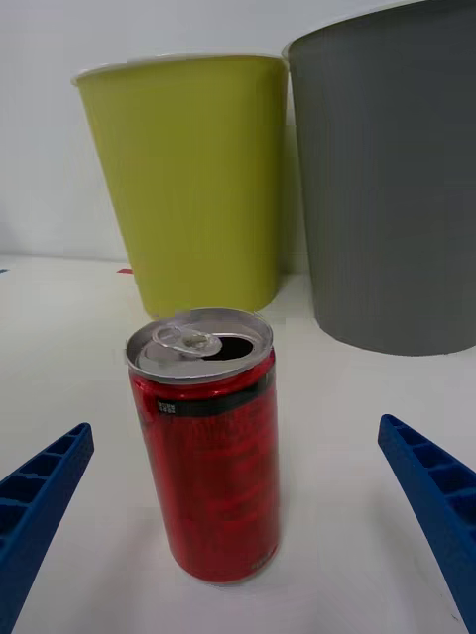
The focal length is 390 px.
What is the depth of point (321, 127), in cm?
27.2
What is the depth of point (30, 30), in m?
0.527
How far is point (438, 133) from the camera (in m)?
0.233
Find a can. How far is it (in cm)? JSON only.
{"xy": [205, 443], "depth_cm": 12.7}
